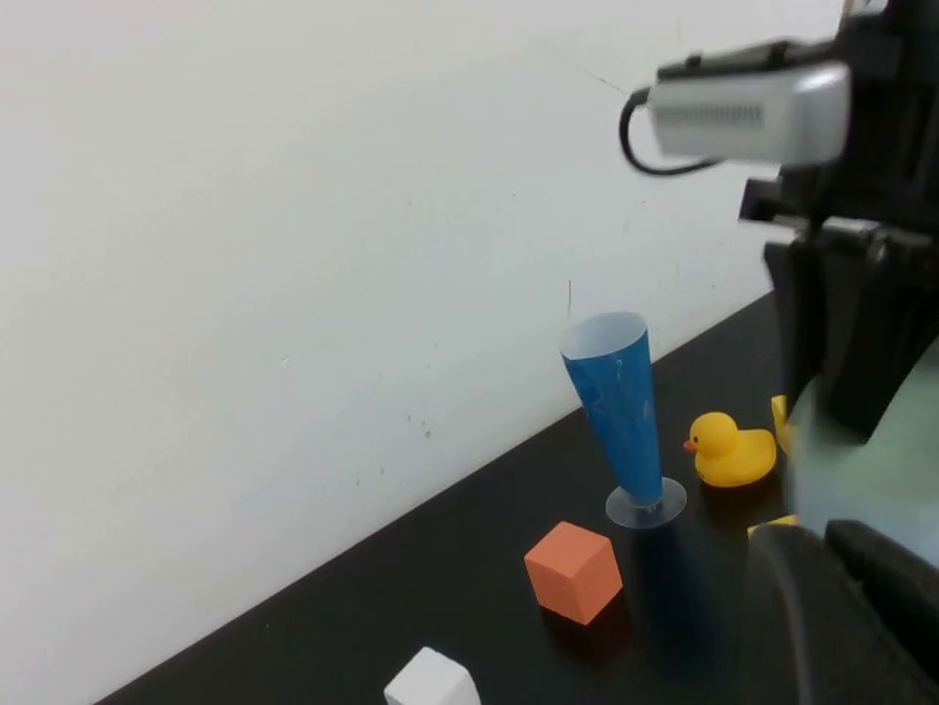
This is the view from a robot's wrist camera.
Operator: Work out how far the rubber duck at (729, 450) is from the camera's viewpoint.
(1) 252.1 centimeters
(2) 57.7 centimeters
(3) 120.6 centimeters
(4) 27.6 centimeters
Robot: (2)
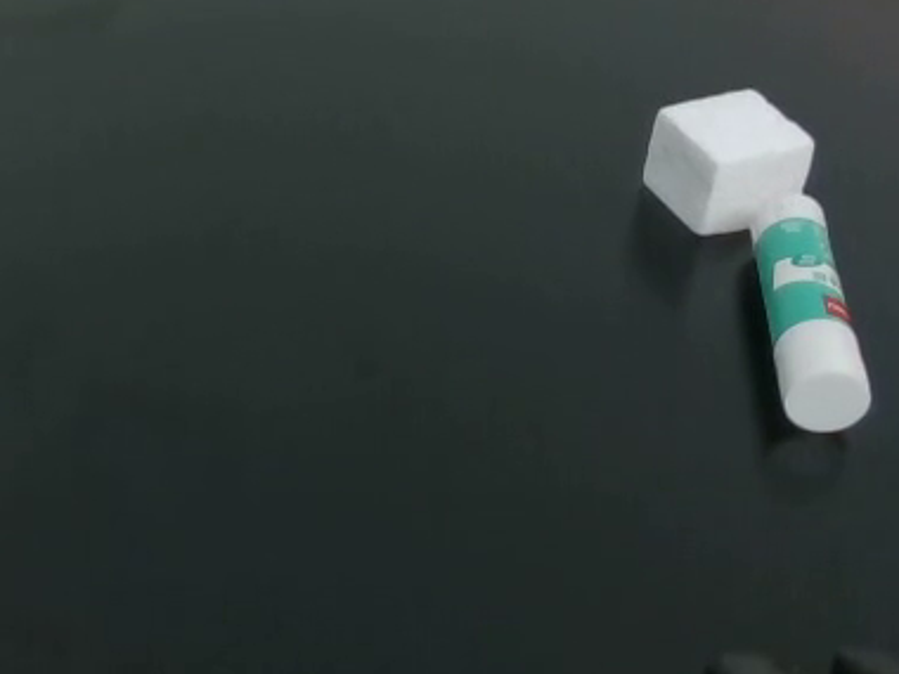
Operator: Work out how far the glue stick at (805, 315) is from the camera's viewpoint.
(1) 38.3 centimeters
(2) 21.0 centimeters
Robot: (1)
